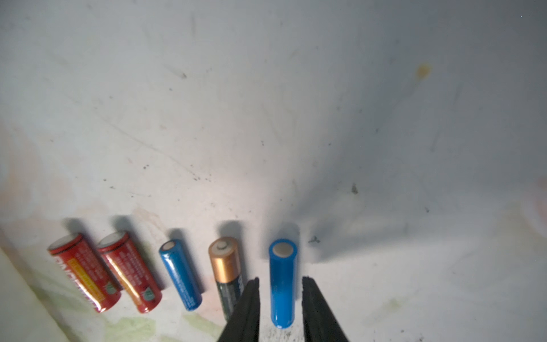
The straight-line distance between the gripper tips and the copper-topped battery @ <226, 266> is 26 mm.
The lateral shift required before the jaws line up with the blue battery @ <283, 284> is 4 mm to the right.
